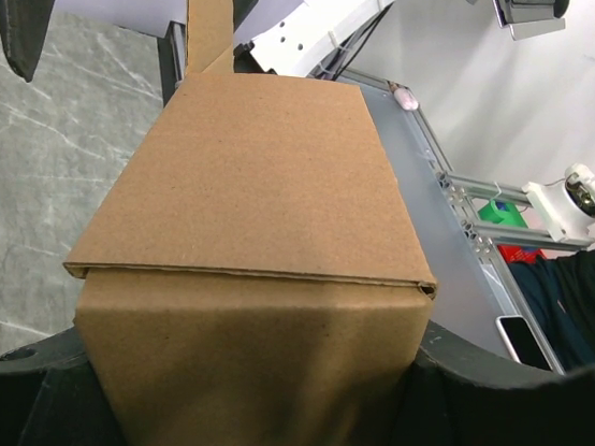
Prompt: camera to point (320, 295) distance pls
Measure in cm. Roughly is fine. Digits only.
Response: 7

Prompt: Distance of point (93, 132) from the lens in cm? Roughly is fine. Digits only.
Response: 51

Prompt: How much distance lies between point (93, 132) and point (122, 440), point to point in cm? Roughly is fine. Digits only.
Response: 51

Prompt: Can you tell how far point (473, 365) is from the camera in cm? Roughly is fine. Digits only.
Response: 7

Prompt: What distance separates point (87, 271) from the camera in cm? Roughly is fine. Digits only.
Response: 7

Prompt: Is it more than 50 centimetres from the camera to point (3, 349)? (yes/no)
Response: no

